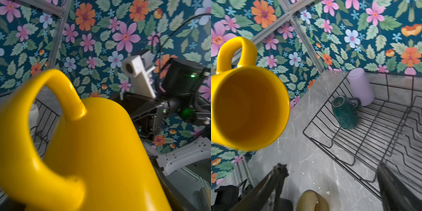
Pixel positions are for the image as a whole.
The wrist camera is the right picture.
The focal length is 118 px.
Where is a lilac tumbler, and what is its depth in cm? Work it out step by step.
Position in the image: (360, 86)
Endpoints: (355, 68), (366, 105)
Span in the image = √((366 − 355)² + (105 − 68)²) = 39 px
True span ≈ 14.5 cm
Distance from the camera = focal length × true span / span in the image = 118 × 14.5 / 39 = 43.9 cm
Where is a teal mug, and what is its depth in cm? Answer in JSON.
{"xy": [345, 113], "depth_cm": 40.4}
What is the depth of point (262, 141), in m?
0.123
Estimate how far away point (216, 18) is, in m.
0.513
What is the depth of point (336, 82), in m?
0.732
